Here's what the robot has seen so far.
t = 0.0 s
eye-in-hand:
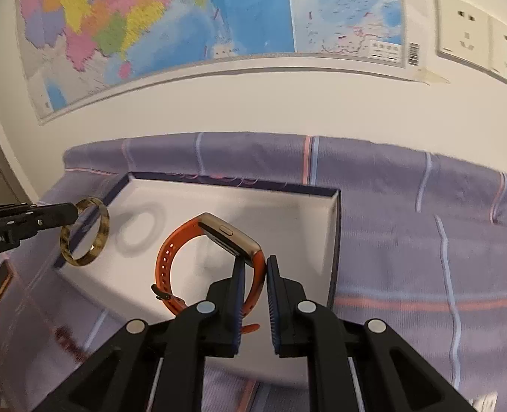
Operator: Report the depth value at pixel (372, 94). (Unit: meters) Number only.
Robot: 0.231
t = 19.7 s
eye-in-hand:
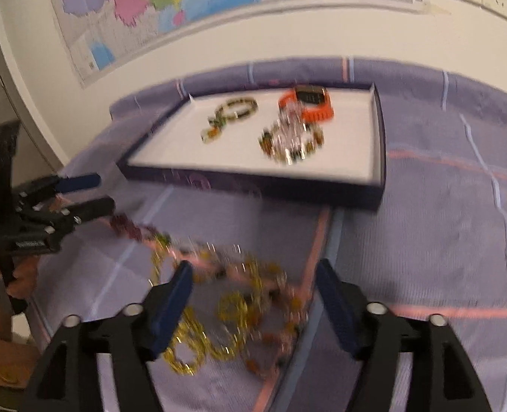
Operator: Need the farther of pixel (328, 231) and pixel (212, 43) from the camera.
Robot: pixel (212, 43)
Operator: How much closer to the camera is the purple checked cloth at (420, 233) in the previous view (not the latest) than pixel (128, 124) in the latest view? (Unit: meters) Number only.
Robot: 0.238
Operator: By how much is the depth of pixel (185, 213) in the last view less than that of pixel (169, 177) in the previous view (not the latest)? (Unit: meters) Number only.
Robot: 0.089
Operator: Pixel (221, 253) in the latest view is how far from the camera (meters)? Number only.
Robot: 0.168
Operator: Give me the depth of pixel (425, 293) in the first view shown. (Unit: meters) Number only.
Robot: 0.156
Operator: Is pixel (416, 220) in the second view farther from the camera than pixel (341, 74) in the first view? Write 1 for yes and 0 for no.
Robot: 0
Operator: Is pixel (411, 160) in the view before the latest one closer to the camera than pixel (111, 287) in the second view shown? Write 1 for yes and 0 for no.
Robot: 0
